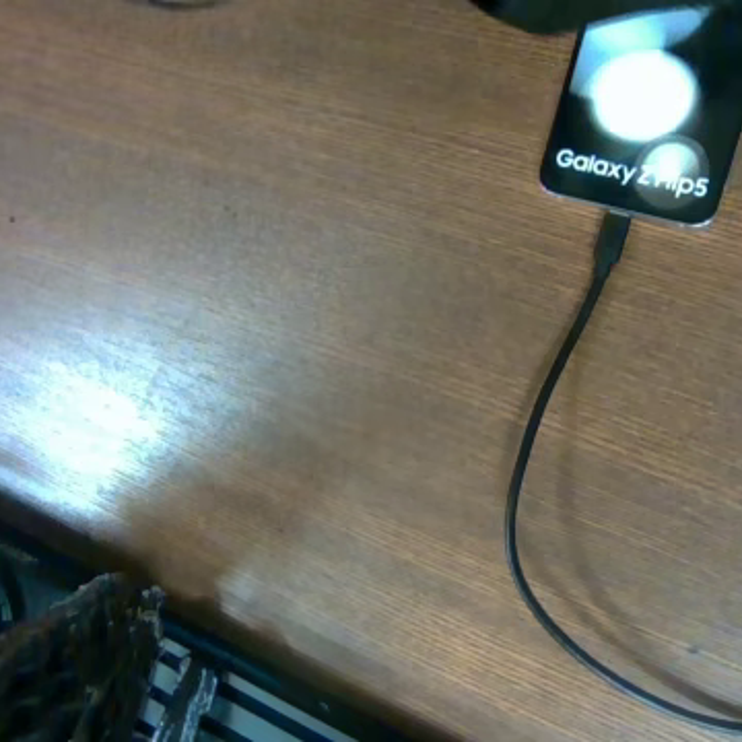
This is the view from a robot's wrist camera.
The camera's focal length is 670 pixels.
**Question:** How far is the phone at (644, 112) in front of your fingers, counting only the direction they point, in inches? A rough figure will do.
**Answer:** About 8 inches along the axis.

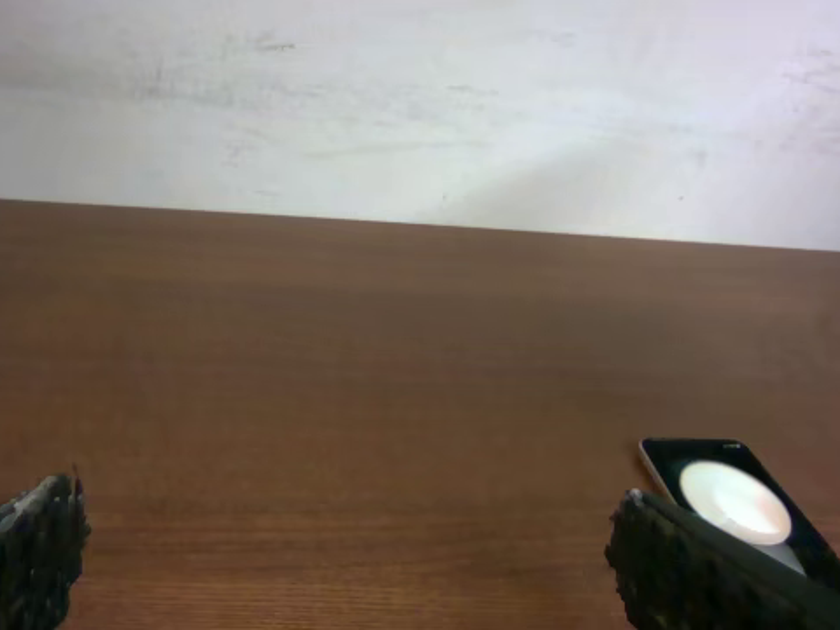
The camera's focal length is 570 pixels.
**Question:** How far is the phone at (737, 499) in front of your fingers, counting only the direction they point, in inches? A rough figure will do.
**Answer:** About 7 inches along the axis.

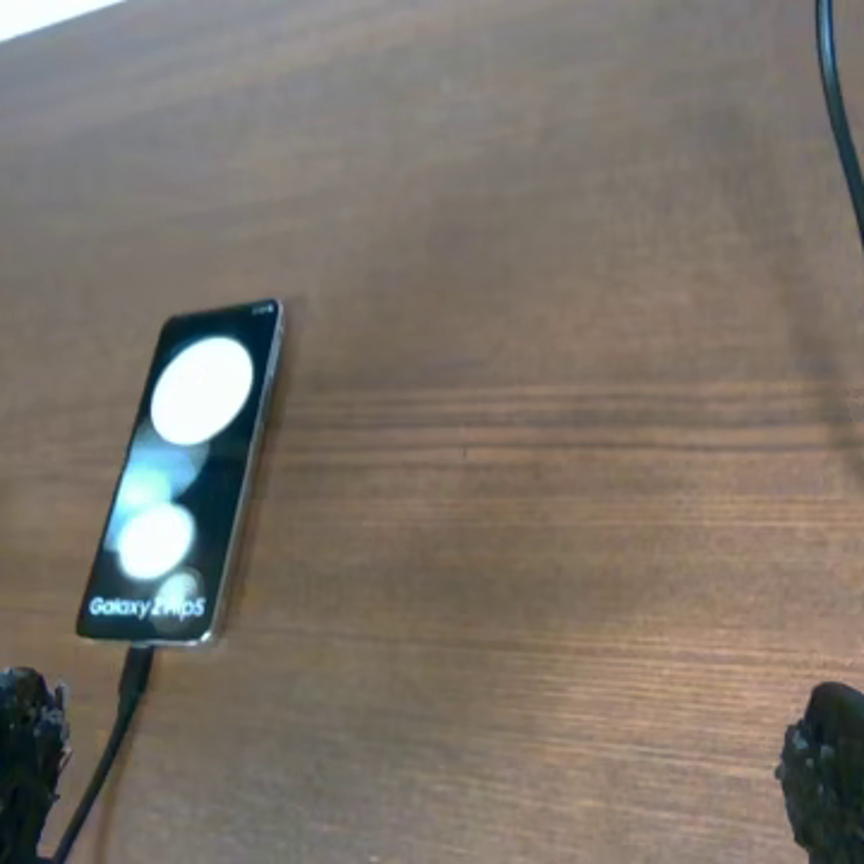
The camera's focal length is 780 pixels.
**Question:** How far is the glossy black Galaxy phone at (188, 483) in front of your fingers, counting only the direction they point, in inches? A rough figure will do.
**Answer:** About 9 inches along the axis.

